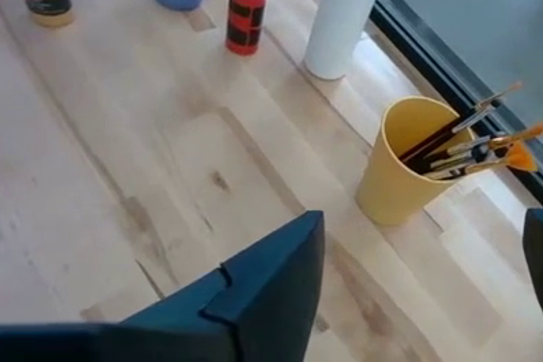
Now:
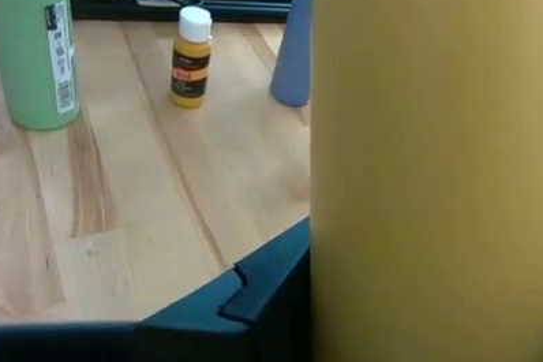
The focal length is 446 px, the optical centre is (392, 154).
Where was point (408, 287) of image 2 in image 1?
out of view
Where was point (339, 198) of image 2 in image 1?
moved
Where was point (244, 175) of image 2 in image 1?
[133, 96]
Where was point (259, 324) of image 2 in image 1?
on the gripper
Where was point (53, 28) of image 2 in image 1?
out of view
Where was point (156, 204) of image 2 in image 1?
[34, 140]
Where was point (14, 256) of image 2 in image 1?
out of view
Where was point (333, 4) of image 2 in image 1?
out of view
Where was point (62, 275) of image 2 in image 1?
out of view
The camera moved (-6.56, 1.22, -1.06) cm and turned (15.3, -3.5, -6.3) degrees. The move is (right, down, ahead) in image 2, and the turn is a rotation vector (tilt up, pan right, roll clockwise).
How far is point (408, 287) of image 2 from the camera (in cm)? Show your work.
Same point in image 1: out of view, so can't triangulate
Estimated depth ~ 6.4 cm
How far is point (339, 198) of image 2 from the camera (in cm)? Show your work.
Same point in image 1: it moved, so can't triangulate
Estimated depth ~ 6.7 cm
